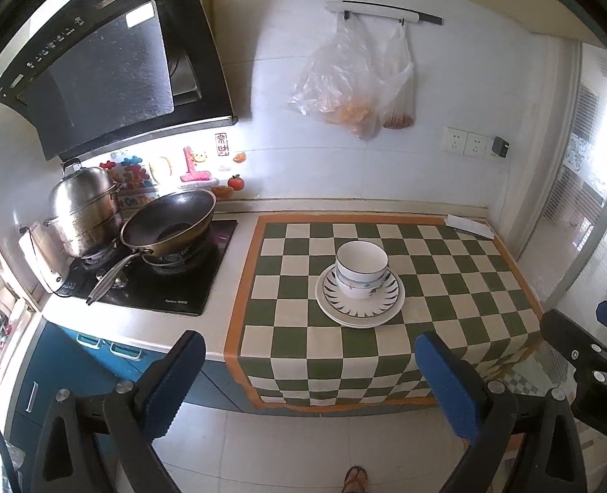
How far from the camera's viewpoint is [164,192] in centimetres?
88.2

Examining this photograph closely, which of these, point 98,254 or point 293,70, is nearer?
point 293,70

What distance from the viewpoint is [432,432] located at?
87.5 cm

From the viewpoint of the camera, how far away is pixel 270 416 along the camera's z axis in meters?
1.012

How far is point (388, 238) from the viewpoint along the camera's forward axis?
2.548ft

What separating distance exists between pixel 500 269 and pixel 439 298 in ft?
0.967

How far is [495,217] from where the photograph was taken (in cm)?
82.2

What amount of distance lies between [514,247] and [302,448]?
1231 millimetres

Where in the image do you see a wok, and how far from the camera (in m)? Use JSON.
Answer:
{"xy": [168, 228], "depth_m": 0.745}

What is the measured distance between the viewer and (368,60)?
498 mm

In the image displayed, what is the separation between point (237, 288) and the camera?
0.643 m

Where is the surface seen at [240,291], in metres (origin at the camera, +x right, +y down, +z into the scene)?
(-0.159, 0.113, 0.631)

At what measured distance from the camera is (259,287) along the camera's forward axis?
2.108ft

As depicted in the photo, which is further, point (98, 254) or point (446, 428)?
point (446, 428)

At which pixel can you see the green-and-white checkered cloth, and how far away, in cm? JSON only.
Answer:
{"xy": [453, 282], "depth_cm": 62.3}

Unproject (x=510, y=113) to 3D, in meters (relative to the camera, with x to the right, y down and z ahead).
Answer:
(0.709, -0.471, 0.588)

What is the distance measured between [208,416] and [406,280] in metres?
1.105

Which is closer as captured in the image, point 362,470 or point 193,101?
point 193,101

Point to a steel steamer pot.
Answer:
(84,211)

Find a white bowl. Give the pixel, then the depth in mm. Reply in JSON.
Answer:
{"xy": [361, 272], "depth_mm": 490}

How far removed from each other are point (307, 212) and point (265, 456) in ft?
3.492
